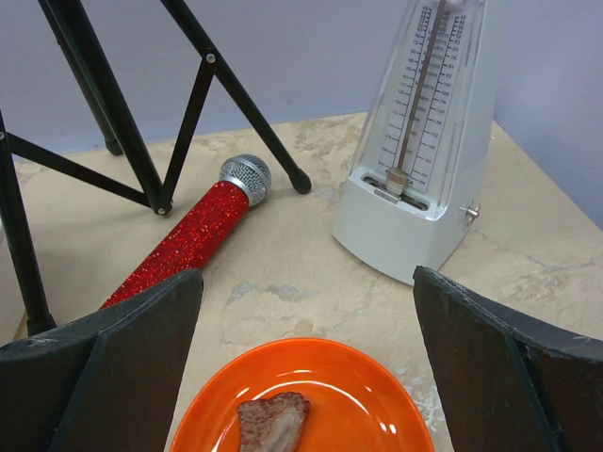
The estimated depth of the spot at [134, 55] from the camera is 16.7 inches.
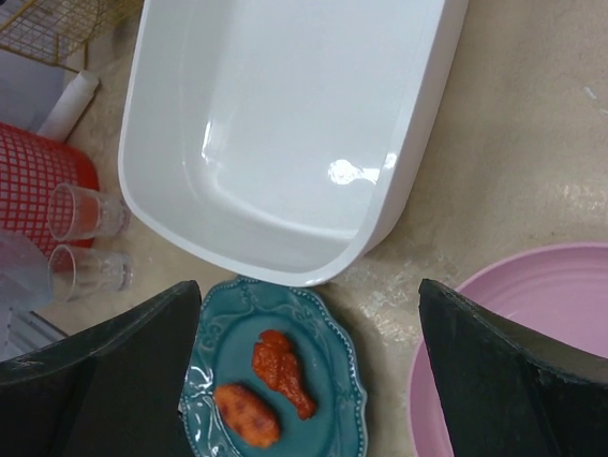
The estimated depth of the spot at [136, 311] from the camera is 4.3 inches.
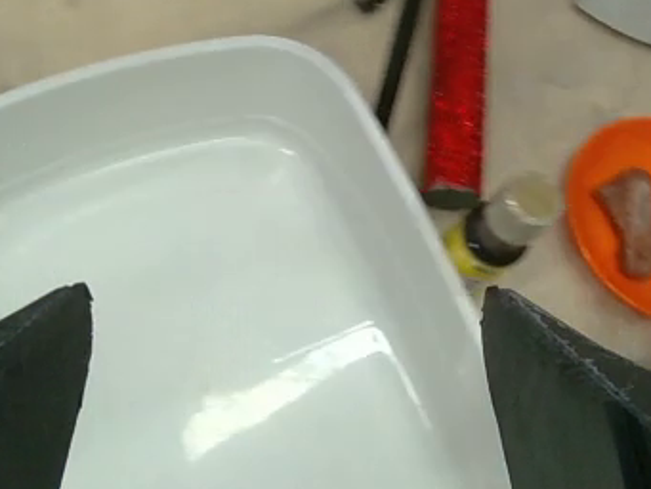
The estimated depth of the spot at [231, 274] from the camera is 18.3 inches.
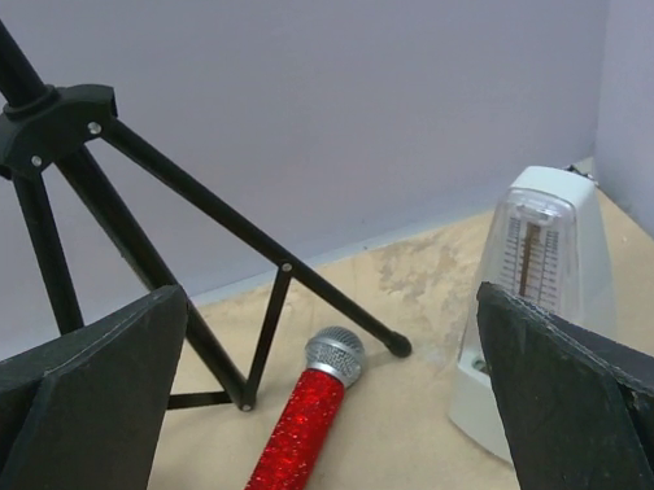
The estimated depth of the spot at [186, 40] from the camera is 16.7 inches.
